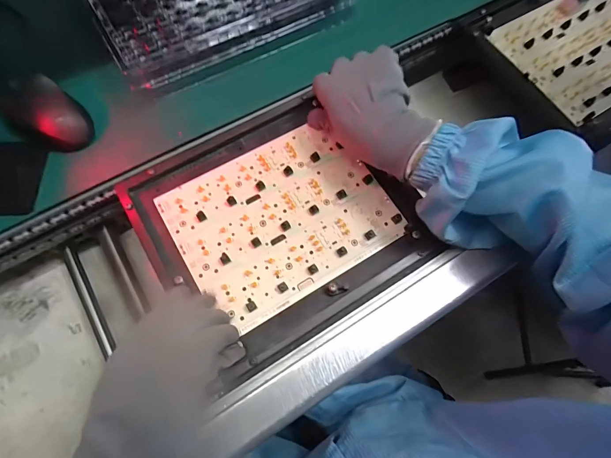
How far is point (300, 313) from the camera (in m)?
0.340
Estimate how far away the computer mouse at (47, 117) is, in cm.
36.2
